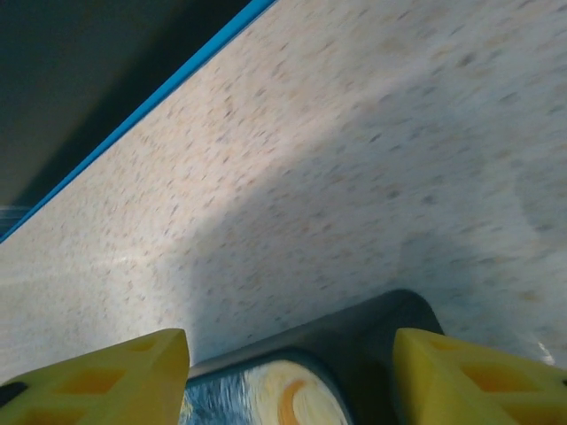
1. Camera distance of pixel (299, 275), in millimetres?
175 millimetres, roughly.
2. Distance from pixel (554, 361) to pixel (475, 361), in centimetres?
Best guess: 6.9 centimetres.
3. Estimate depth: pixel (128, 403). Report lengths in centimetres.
Its depth is about 6.2 centimetres.
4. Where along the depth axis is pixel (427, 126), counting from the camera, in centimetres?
Looks like 13.4 centimetres.
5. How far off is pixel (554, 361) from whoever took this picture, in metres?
Depth: 0.114 metres.
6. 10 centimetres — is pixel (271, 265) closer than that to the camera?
no
